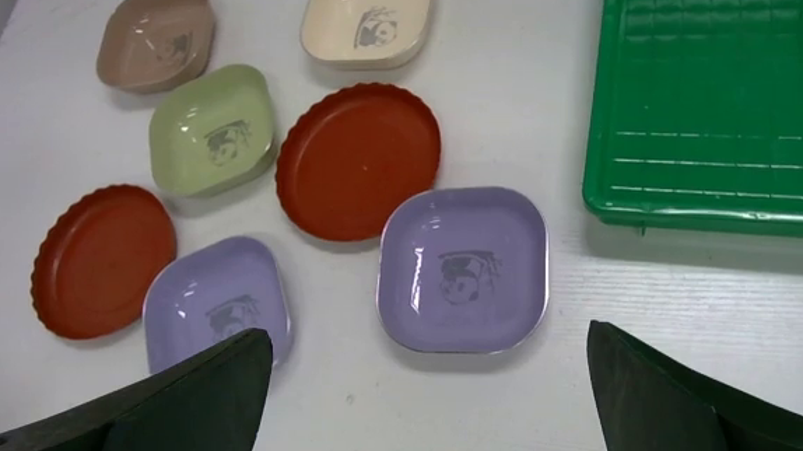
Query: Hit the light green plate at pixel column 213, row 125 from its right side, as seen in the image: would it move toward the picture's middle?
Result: no
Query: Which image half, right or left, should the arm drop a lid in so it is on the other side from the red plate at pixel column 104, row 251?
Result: right
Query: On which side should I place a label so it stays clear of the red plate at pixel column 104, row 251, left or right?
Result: right
